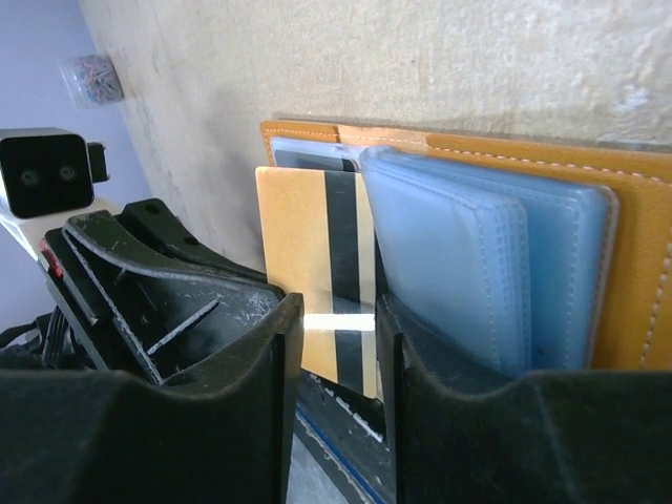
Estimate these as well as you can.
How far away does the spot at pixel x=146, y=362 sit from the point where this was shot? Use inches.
7.6
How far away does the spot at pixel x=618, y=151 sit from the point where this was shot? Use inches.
2.8
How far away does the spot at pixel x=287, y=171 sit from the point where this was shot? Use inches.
5.7
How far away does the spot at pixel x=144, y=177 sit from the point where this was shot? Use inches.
25.7
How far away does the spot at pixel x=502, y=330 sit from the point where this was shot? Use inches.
3.5
